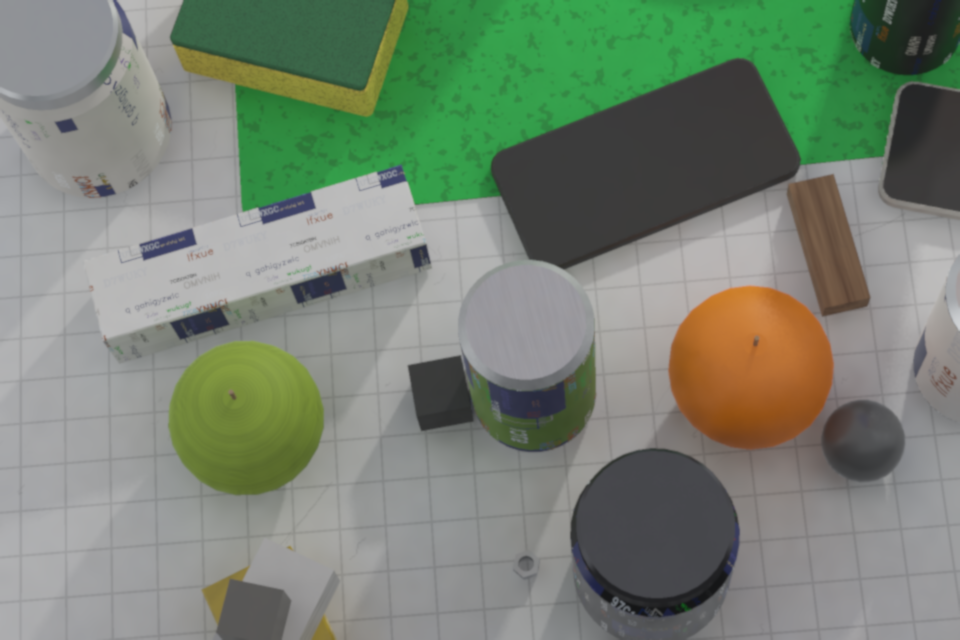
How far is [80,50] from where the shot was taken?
3.465ft

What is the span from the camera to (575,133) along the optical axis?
1.155 m

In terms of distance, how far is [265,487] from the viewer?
106.9 centimetres

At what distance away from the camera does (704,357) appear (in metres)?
1.045

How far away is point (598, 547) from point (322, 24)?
0.347 metres

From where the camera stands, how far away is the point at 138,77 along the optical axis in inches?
43.11

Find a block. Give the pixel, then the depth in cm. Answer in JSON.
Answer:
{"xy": [440, 393], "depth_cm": 109.2}

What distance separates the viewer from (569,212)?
1.140m

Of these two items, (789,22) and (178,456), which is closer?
(178,456)

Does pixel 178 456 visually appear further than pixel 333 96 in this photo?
No

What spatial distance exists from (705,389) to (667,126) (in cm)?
17.8

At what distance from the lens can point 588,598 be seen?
1.032 meters

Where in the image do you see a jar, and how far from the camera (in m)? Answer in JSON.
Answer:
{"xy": [653, 545], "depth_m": 0.982}

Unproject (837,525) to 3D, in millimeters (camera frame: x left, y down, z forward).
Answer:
(-185, 107, 1086)

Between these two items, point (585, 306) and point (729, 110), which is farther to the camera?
point (729, 110)

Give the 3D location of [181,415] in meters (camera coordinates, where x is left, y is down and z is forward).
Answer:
(0.151, 0.048, 1.060)

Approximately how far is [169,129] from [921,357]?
0.430 meters

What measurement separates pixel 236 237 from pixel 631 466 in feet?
0.851

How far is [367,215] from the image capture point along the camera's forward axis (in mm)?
1112
